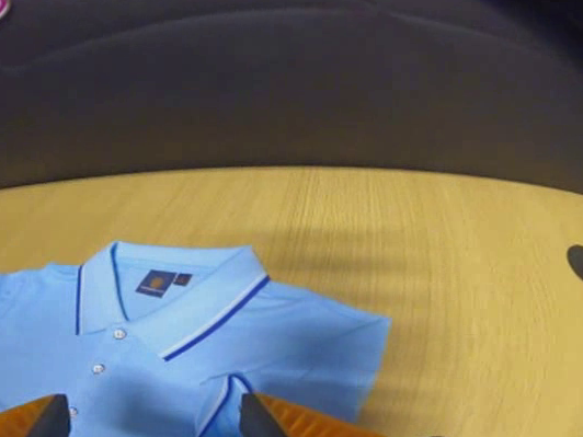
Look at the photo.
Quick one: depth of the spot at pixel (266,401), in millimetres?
approximately 133 mm
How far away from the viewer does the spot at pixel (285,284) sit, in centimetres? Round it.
approximately 30 cm
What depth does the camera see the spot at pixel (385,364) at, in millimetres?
approximately 235 mm
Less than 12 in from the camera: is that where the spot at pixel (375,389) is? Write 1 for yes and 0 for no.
1
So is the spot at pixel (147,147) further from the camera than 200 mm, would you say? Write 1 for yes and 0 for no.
1
